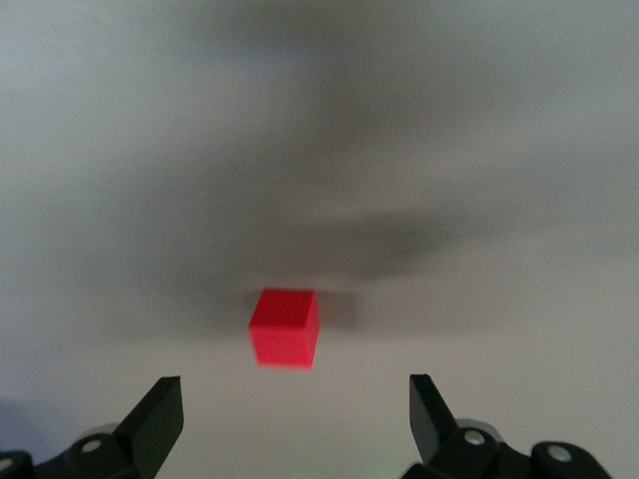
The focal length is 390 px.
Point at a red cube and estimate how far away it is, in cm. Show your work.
Location: (286, 327)
Endpoints: (280, 366), (286, 290)
Size in pixels = sqrt((286 - 280)^2 + (366 - 290)^2) = 76 px
True size: about 4.8 cm
Depth = focal length * true size / size in pixels = 390 * 4.8 / 76 = 24.6 cm
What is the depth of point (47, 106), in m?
0.207
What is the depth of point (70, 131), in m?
0.213
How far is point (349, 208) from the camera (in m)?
0.213
